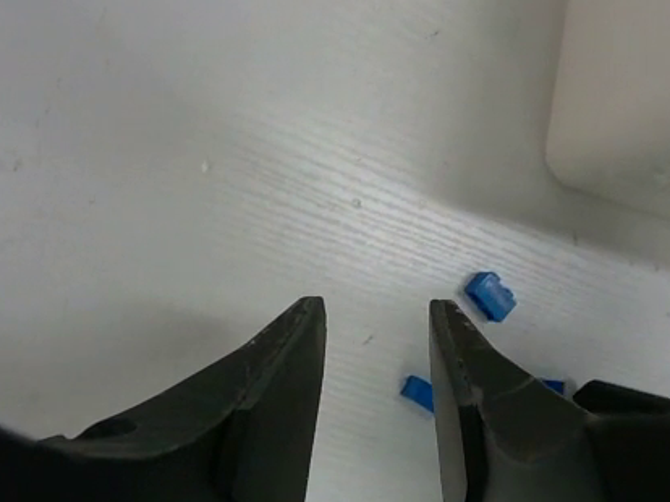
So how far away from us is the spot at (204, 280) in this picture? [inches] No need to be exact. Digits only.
8
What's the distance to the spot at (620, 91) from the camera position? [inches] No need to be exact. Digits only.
7
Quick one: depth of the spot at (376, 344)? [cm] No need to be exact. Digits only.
21
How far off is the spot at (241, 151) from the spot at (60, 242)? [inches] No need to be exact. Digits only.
2
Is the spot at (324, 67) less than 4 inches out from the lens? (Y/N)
N.
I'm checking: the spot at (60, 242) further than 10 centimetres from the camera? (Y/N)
Y.
